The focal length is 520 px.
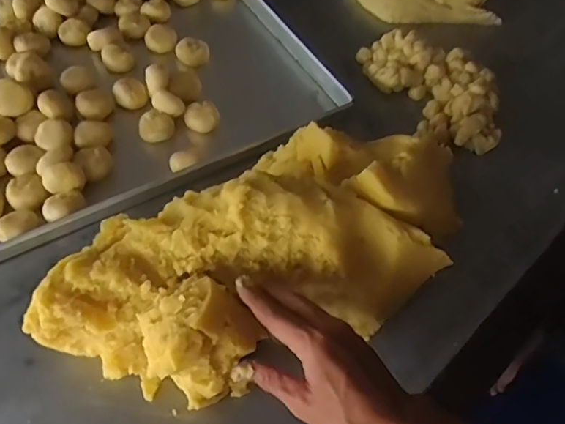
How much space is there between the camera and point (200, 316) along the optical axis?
40.3 cm

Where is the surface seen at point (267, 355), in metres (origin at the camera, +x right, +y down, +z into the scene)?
(-0.013, 0.120, 0.436)

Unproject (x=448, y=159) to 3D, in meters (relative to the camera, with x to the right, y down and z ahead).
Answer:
(0.171, -0.054, 0.536)

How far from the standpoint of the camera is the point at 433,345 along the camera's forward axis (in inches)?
18.29

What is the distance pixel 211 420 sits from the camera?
43.3 centimetres

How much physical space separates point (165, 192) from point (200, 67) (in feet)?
0.71

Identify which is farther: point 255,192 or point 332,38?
point 332,38

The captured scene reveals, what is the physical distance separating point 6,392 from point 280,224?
27.3 cm

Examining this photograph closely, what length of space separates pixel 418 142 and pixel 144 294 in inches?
11.33

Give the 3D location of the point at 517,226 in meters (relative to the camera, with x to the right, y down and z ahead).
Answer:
(0.243, 0.015, 0.538)

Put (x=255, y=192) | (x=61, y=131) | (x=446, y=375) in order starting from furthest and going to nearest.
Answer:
(x=446, y=375)
(x=61, y=131)
(x=255, y=192)

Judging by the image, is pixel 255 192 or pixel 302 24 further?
pixel 302 24

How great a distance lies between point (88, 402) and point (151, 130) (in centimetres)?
29.7

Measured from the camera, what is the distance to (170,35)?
2.277 feet

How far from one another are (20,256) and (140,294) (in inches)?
6.27

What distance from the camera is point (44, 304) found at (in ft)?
1.37

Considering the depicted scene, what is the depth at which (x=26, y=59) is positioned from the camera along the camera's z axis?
2.072 feet

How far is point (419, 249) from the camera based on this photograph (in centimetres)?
46.6

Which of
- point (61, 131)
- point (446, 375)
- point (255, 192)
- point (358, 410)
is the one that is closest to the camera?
point (358, 410)

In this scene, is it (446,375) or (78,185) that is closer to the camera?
(78,185)

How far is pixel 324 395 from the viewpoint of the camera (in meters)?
0.36

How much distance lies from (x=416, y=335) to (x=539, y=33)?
584mm

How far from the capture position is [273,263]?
1.508ft
